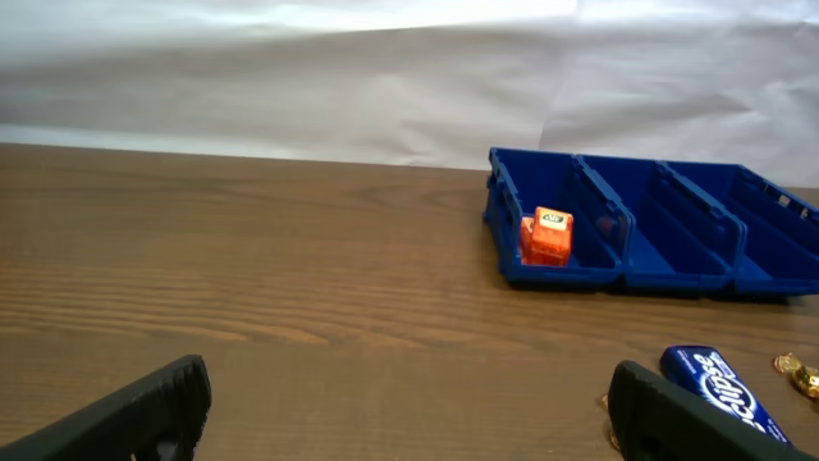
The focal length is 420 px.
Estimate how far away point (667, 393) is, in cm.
7.5
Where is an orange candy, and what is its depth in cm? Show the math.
Pixel: (547, 237)
Edges: (520, 234), (571, 238)
Apparent size = √((571 - 520)² + (238 - 234)²) = 51 px
Physical size ≈ 4.7 cm
Depth = focal length · physical size / apparent size = 420 · 4.7 / 51 = 38.7 cm
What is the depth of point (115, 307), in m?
0.341
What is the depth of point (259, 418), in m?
0.269
